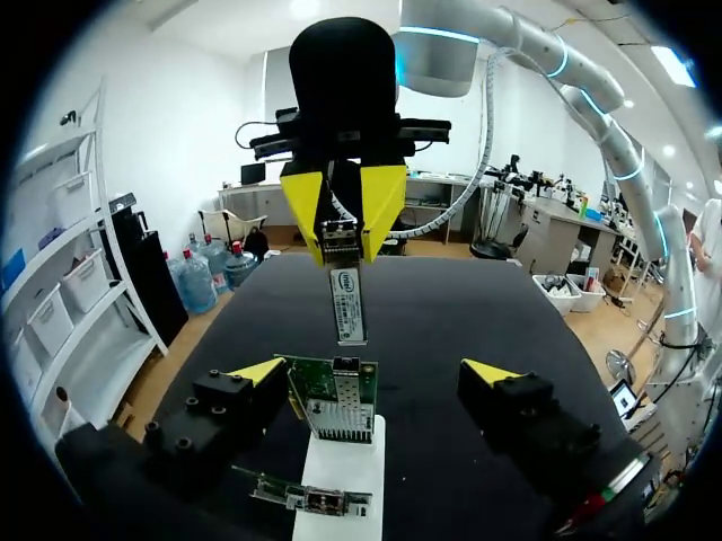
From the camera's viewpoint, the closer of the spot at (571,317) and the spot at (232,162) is the spot at (571,317).
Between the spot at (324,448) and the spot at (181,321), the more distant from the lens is the spot at (181,321).
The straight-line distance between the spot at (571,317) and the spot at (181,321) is 3.0 m.
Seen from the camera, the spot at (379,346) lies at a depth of 0.3 m.
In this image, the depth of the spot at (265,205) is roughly 2.9 m.
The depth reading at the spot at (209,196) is 2.0 m.
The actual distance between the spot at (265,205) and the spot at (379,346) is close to 3.2 m.
